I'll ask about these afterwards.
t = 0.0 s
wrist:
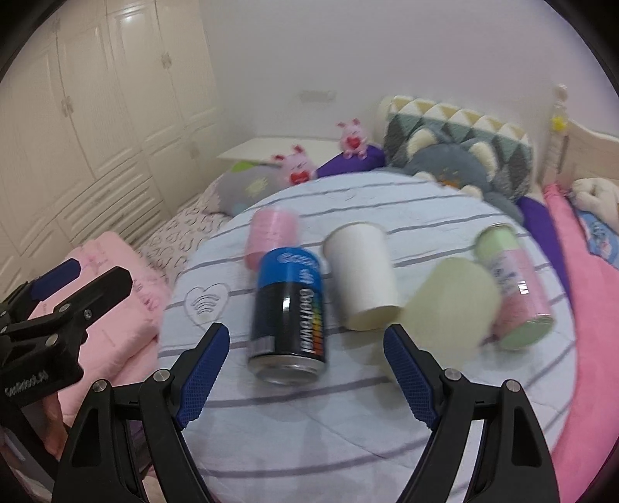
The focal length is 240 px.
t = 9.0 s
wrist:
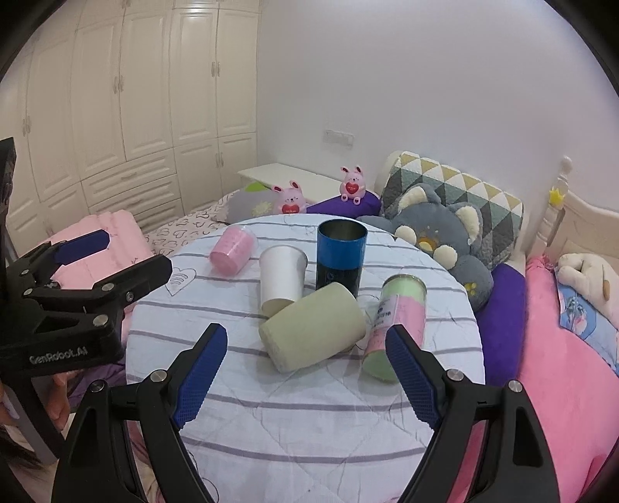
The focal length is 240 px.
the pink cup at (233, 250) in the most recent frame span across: 5.9 cm.
